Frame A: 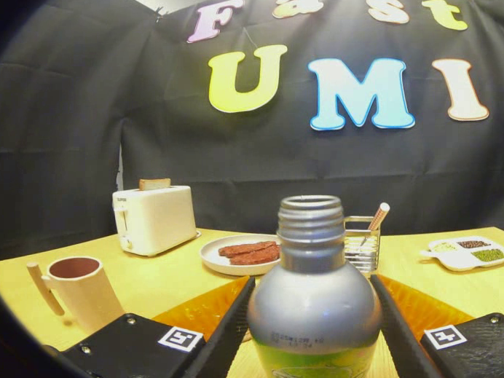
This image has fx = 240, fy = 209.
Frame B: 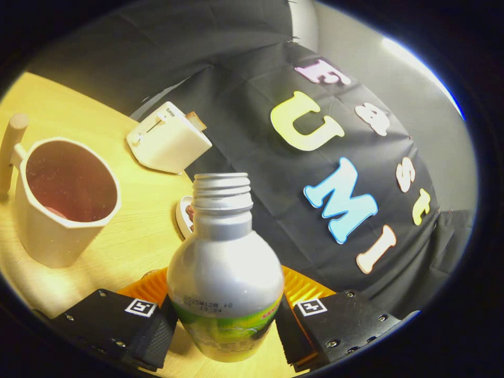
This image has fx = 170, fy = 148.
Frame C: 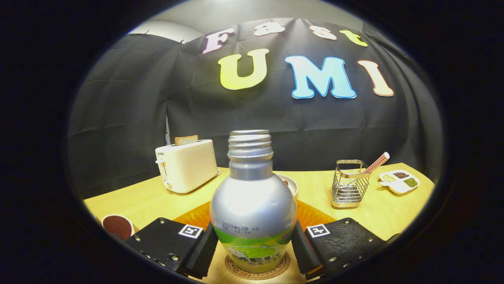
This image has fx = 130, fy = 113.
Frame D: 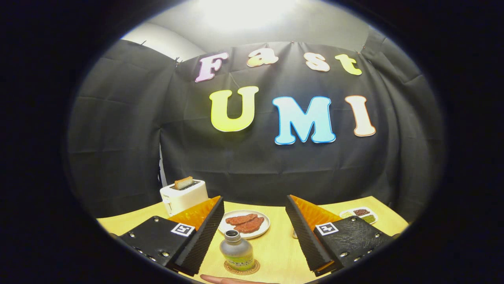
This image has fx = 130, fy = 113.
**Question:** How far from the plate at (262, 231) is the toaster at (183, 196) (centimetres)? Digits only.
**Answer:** 30.6

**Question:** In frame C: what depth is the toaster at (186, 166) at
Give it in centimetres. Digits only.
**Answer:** 33.8

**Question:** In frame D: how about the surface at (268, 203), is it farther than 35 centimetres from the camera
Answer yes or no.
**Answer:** yes

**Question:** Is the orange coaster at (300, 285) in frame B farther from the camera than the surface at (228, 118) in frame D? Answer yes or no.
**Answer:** no

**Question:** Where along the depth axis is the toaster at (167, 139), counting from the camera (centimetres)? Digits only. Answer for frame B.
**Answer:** 34.0

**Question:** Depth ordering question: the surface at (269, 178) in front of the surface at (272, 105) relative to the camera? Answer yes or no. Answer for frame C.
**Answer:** yes

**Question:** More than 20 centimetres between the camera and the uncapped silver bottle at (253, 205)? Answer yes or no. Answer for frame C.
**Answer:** no

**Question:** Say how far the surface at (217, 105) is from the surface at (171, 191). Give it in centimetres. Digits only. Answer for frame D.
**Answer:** 62.4

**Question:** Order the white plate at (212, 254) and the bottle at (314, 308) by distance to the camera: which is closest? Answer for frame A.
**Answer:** bottle

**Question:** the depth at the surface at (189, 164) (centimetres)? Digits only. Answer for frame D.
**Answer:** 80.2

